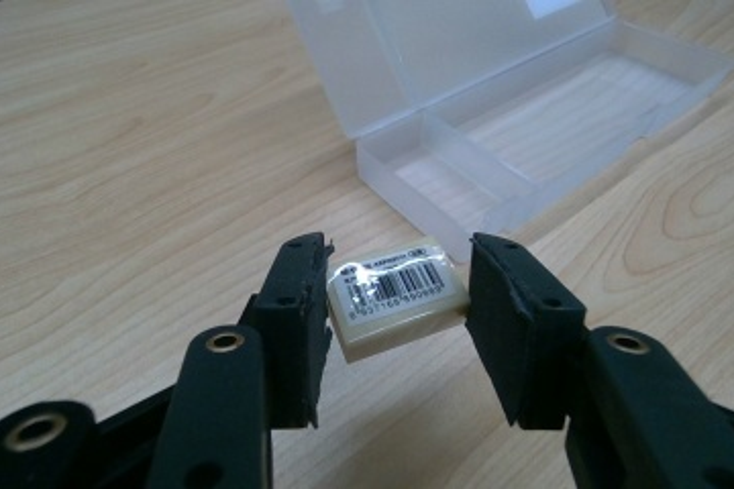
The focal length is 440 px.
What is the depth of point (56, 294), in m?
0.170
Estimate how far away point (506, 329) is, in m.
0.080
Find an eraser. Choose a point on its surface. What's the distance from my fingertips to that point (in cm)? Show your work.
Where the fingertips would meet: at (392, 274), depth ≈ 11.4 cm
Eraser: at (398, 296), depth ≈ 9.4 cm
Ahead = object depth − fingertip depth = 9.4 − 11.4 = -2.0 cm
Right of the fingertips ≈ 0.0 cm
Down from the fingertips ≈ 0.3 cm
Distance = √(ahead² + right² + down²) = √((-2.0)² + 0.0² + 0.3²) = 2.0 cm
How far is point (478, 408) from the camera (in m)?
0.141
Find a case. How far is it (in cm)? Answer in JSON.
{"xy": [494, 94], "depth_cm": 24.4}
